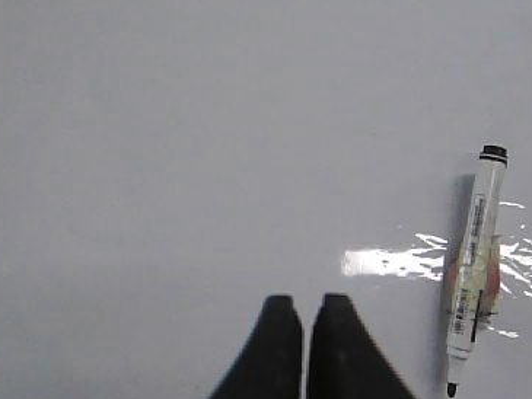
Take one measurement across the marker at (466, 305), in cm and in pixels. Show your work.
Actual size: about 13.6 cm
Edges: (453, 395), (491, 146)
Apparent size = sqrt((491 - 453)^2 + (395 - 146)^2) = 252 px
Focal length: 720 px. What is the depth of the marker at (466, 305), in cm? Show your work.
Depth = focal length * actual size / apparent size = 720 * 13.6 / 252 = 38.9 cm
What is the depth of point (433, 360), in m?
0.403
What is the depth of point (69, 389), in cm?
39.2
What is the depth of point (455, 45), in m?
0.434
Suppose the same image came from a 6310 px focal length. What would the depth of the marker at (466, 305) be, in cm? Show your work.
Depth = focal length * actual size / apparent size = 6310 * 13.6 / 252 = 340.5 cm
